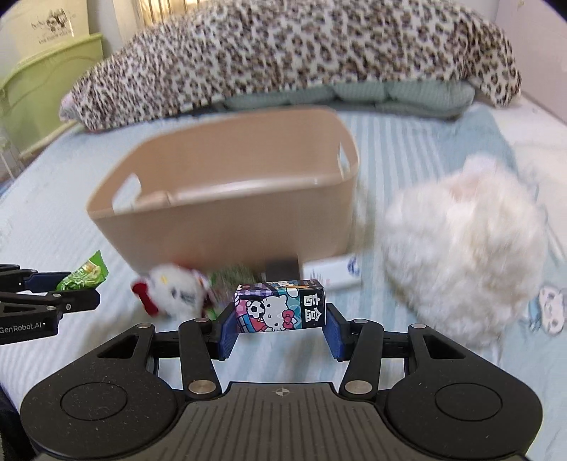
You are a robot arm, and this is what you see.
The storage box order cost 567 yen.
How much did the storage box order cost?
The storage box order cost 567 yen.
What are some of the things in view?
An open box, a fluffy white item, a spotted blanket, a small patterned item and gripper parts.
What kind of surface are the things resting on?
They are resting on a light blue cloth surface that looks like a bed.
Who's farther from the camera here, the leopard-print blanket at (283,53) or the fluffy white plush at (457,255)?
the leopard-print blanket
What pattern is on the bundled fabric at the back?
It has dark, leopard-like spots on a pale background.
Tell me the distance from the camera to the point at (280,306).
~4.8 inches
